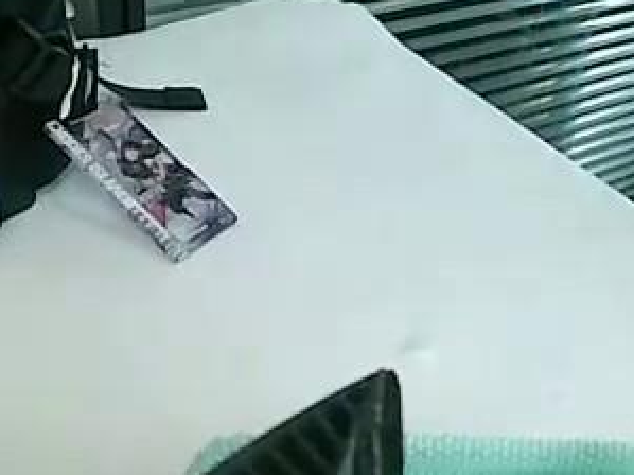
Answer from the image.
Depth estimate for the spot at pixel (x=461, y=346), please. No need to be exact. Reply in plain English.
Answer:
From where the picture was taken, the spot at pixel (x=461, y=346) is about 478 millimeters away.
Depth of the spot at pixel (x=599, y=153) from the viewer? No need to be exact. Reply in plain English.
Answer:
The camera sees the spot at pixel (x=599, y=153) at a depth of 1132 millimeters.
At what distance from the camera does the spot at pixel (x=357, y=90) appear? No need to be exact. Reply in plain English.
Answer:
The distance from the camera to the spot at pixel (x=357, y=90) is 673 millimeters.
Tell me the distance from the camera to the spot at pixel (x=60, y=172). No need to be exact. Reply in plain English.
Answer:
From the look of it, the spot at pixel (x=60, y=172) is 555 millimeters from the camera.
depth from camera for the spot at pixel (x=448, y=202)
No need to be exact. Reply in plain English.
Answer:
The depth of the spot at pixel (x=448, y=202) is 573 millimeters.
